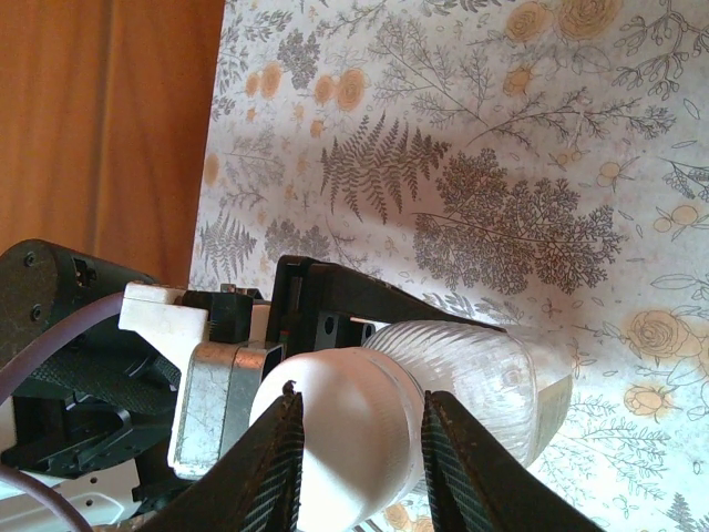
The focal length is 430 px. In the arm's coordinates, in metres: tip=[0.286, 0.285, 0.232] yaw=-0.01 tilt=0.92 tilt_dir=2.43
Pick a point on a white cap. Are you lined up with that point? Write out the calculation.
White cap: pixel (343, 421)
Going straight down, the gripper lands at: (365, 414)
Error right in the picture ≈ -0.002 m
Error up in the picture ≈ -0.001 m
Picture right, in the arm's axes = (cos(yaw), sin(yaw)) = (cos(-0.01), sin(-0.01)) = (1.000, -0.010)
Picture up, in the arm's axes = (-sin(yaw), cos(yaw)) = (0.010, 1.000)
Move = error right × picture right + error up × picture up = -0.002 × (1.000, -0.010) + (-0.001) × (0.010, 1.000) = (-0.002, -0.001) m
Goal = tip + move = (0.286, 0.285) + (-0.002, -0.001) = (0.284, 0.284) m
Distance to move = √((-0.002)² + (-0.001)²) = 0.002 m
Lined up (within 0.02 m)? 0.002 < 0.02, so yes
